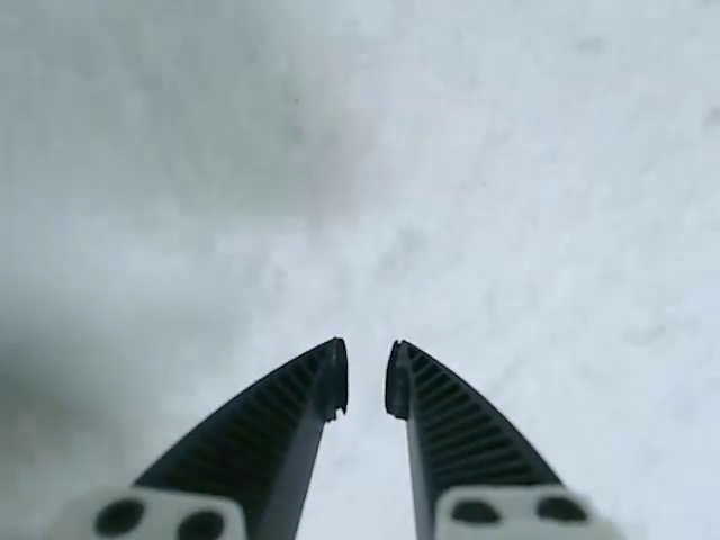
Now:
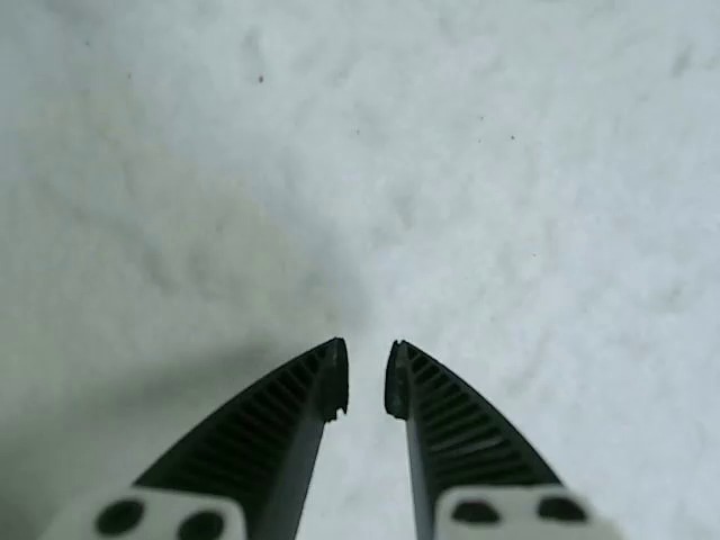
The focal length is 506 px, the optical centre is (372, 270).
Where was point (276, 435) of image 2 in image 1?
on the gripper
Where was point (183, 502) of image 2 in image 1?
on the gripper
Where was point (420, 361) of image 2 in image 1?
on the gripper
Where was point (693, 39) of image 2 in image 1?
out of view
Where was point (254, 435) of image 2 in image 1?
on the gripper
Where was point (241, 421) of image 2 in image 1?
on the gripper
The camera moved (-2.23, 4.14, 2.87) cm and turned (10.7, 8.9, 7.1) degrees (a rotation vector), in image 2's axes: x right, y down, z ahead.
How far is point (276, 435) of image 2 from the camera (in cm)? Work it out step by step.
Same point in image 1: it moves with the camera, so can't triangulate
Depth by eye ≈ 9.6 cm
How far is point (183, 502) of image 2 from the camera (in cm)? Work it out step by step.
Same point in image 1: it moves with the camera, so can't triangulate
Depth by eye ≈ 7.6 cm
